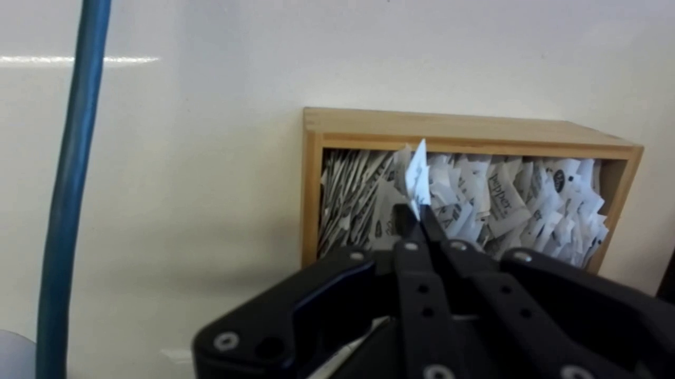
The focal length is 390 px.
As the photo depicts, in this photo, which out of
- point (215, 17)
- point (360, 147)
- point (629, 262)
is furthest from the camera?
point (629, 262)

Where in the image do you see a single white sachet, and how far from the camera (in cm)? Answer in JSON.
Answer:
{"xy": [418, 177], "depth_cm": 15.8}

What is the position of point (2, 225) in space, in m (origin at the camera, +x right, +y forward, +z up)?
(-0.210, 0.240, -0.021)

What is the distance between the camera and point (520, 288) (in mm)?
98

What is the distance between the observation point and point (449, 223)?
20.4cm

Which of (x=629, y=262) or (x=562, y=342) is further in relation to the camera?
(x=629, y=262)

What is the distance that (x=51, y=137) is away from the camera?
224 millimetres

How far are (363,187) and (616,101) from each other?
7.63 inches

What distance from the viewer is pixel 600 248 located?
0.225m

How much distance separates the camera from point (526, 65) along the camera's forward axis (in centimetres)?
24.4

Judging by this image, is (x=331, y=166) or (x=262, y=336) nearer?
(x=262, y=336)

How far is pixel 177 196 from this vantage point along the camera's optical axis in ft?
0.808

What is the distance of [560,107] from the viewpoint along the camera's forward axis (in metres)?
0.258

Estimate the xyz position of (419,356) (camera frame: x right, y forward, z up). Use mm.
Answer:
(15, 73, -31)

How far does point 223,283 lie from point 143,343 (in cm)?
7.9

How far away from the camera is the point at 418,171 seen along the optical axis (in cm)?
15.9

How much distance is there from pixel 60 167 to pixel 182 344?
0.665ft

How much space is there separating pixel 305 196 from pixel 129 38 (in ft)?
0.427
